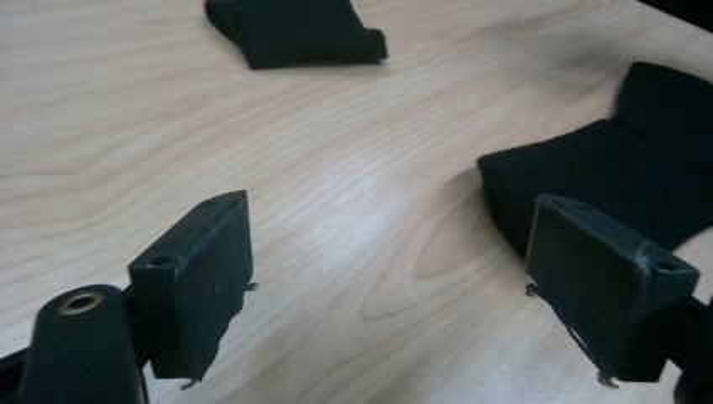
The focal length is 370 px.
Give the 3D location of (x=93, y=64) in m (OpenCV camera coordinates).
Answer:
(-0.140, -0.073, 0.193)

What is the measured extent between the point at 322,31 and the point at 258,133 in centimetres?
8.5

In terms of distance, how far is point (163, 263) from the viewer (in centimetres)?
6.6

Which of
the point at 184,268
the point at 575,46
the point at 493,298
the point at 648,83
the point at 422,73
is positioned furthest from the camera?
the point at 575,46

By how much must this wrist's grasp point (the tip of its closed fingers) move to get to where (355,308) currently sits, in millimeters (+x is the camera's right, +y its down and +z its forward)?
(-10, 30, 16)

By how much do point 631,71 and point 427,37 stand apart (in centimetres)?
16.0

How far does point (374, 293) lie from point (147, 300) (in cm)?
8.4

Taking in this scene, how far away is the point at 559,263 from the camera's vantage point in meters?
0.085

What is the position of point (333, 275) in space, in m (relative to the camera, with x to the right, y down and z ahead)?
(-0.009, 0.027, 0.137)

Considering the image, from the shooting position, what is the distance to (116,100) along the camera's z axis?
0.585ft

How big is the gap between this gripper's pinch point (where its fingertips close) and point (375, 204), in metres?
0.050

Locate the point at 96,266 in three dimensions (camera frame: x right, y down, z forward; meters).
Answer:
(-0.089, 0.022, 0.124)

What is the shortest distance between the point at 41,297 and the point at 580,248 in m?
0.154

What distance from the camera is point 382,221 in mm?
157

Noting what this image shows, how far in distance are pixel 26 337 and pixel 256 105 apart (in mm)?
135

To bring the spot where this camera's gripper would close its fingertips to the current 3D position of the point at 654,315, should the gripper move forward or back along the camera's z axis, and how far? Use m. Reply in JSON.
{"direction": "back", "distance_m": 0.048}

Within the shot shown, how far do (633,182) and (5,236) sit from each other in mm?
282

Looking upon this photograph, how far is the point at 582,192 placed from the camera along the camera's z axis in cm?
18.4

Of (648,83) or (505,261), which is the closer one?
(505,261)

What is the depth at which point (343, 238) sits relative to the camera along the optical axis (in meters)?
0.148

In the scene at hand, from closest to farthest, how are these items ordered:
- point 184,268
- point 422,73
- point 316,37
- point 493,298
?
point 184,268, point 493,298, point 316,37, point 422,73

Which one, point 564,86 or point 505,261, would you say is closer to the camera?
point 505,261

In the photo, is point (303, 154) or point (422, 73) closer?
point (303, 154)

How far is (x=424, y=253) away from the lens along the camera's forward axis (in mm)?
150

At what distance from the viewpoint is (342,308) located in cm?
12.9

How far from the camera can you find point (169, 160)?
159 mm

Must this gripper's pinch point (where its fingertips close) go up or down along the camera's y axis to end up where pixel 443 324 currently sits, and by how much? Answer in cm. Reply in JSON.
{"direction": "down", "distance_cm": 3.6}
